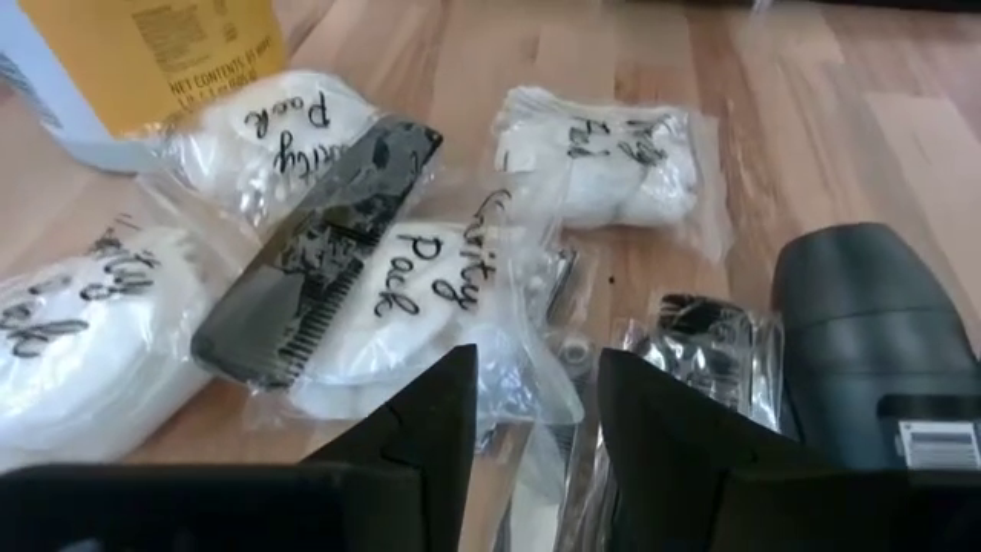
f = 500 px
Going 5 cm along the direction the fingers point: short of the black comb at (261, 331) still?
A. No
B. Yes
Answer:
A
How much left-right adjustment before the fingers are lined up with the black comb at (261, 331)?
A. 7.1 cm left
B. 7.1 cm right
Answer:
A
